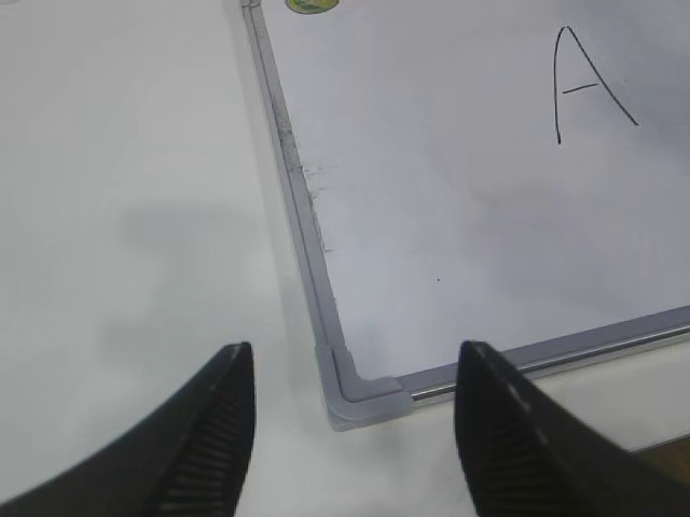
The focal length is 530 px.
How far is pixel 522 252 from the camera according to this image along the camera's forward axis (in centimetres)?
34.1

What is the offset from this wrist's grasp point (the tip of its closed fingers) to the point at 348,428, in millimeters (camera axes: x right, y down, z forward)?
(-1, 68, 174)

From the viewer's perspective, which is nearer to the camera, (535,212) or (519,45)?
(535,212)

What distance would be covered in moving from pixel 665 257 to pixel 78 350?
370mm

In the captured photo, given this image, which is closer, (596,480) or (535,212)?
(596,480)

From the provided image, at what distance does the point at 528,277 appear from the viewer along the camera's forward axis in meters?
0.331

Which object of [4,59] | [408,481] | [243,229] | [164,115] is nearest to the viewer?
[408,481]

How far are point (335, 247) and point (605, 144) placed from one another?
20.8cm

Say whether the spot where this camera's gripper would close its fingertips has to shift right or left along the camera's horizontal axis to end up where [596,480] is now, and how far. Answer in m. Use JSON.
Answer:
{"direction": "right", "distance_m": 0.029}

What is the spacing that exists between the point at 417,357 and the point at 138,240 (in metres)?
0.211

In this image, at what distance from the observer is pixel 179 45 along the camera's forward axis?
0.491 meters

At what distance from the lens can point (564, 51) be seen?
17.29 inches

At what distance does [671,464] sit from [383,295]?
6.89 inches

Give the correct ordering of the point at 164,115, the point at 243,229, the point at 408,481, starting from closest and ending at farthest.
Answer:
the point at 408,481 < the point at 243,229 < the point at 164,115

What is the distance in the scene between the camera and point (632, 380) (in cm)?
30.0

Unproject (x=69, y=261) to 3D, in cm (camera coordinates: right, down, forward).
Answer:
(-19.1, 1.4, 37.0)

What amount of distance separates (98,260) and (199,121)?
139 millimetres

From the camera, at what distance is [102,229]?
383 millimetres

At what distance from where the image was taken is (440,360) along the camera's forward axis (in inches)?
12.11

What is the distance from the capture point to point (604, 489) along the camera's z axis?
6.6 cm

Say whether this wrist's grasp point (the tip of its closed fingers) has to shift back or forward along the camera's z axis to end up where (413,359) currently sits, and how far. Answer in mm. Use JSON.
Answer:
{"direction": "forward", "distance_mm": 189}

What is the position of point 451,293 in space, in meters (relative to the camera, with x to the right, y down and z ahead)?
(0.066, 0.033, 0.329)

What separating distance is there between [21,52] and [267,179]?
299mm

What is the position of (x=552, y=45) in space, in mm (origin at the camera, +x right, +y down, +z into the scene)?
(172, -162, 443)

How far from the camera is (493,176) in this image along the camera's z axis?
37.6cm

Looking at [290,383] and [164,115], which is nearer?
[290,383]

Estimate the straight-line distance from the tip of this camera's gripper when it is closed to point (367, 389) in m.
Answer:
0.188
